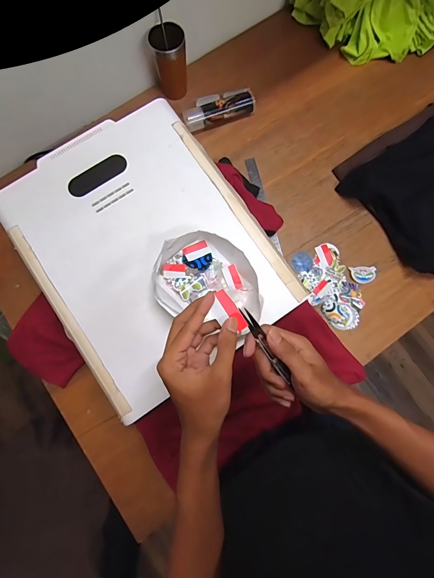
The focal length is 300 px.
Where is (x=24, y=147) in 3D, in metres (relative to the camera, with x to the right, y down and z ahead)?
(-0.532, -0.391, 0.840)

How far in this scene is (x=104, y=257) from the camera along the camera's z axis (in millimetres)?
559

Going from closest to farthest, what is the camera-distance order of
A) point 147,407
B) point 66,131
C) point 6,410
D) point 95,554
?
point 147,407 → point 95,554 → point 66,131 → point 6,410

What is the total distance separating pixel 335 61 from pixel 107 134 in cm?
67.7

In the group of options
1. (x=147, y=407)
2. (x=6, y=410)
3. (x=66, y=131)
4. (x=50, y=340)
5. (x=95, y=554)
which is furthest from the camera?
(x=6, y=410)

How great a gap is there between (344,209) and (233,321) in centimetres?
57.0

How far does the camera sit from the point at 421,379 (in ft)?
4.871

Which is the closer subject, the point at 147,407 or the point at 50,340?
the point at 147,407

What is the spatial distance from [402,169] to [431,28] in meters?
0.409

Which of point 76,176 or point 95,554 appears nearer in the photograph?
point 76,176

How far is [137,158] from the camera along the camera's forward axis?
593mm

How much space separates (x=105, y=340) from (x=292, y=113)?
2.430ft

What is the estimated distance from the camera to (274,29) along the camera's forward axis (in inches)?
33.50

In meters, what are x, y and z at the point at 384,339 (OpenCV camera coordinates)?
(0.398, 0.120, 0.723)

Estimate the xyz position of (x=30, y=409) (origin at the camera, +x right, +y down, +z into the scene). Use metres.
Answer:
(-0.870, 0.565, 1.423)

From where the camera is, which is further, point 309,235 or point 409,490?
point 309,235

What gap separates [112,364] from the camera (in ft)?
1.732

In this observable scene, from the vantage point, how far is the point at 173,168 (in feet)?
1.945

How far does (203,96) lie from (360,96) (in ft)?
1.386

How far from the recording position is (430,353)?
1510 mm

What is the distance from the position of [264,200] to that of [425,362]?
130.5 cm

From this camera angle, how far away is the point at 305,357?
0.354m

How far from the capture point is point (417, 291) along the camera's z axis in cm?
72.7
